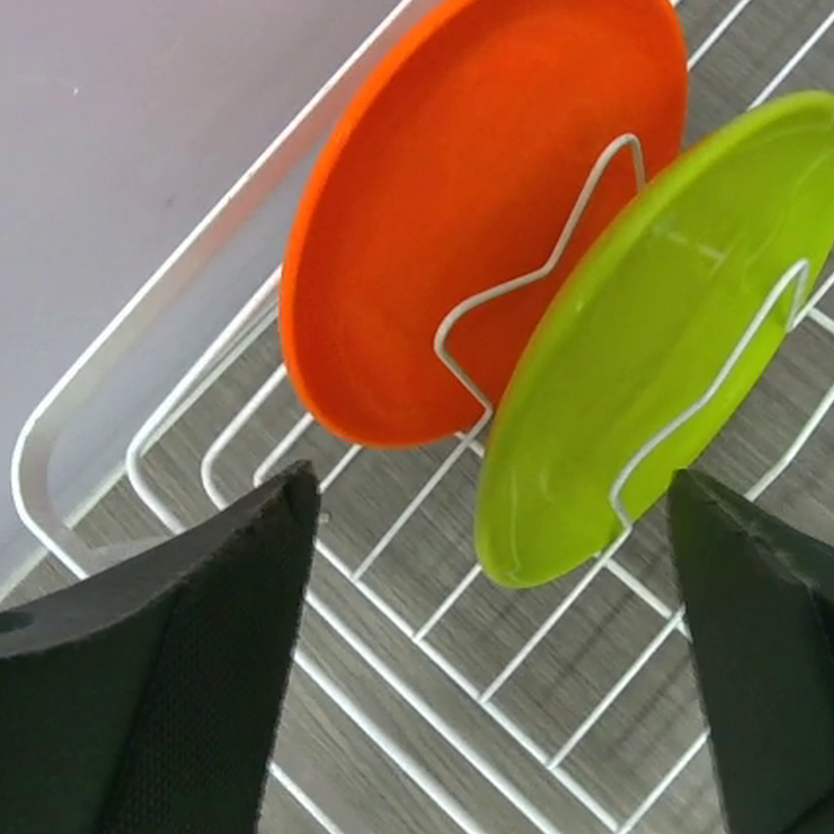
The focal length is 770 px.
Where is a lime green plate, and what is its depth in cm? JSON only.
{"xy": [743, 202], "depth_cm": 17.5}
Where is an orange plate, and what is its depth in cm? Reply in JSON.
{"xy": [448, 176], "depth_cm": 19.5}
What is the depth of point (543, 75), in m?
0.195
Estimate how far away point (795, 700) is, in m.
0.088
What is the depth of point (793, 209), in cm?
19.6
